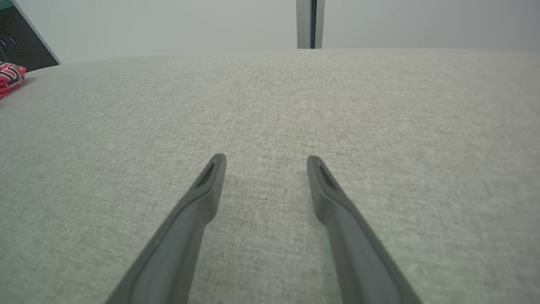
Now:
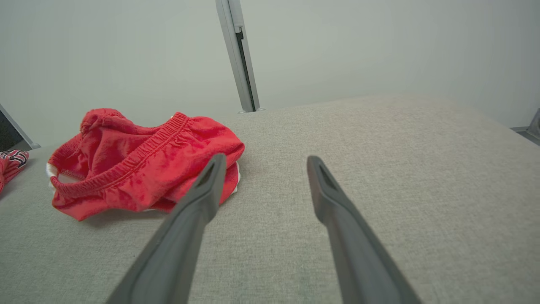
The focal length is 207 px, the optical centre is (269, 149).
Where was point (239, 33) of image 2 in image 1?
out of view
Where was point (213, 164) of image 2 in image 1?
on the gripper
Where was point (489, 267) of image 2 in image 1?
out of view
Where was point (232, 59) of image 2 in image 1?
out of view
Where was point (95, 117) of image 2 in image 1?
out of view
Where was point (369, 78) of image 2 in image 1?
[494, 30]
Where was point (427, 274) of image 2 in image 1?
out of view
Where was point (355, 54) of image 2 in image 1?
out of view
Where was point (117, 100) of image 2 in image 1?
[145, 19]
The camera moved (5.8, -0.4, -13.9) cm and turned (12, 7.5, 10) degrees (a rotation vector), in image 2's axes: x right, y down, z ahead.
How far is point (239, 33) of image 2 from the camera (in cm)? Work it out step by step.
Same point in image 1: out of view, so can't triangulate
Depth by eye ~ 60.8 cm
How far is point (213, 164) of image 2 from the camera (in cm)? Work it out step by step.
Same point in image 1: it moves with the camera, so can't triangulate
Depth by eye ~ 9.7 cm
